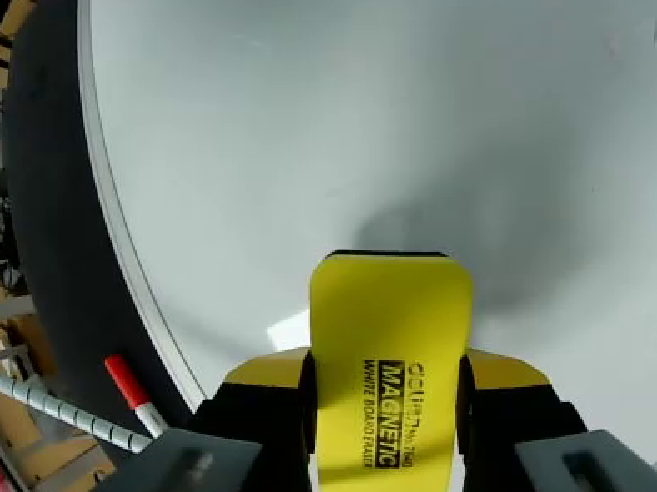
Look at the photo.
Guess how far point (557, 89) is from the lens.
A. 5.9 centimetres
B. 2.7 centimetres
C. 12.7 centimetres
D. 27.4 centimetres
C. 12.7 centimetres
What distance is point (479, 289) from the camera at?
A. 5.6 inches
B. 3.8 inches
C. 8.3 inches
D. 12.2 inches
A. 5.6 inches
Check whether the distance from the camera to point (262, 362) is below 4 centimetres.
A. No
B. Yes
A. No
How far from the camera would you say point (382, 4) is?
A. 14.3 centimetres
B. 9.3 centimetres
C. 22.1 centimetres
A. 14.3 centimetres
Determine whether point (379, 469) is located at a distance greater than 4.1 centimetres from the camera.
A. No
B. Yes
B. Yes
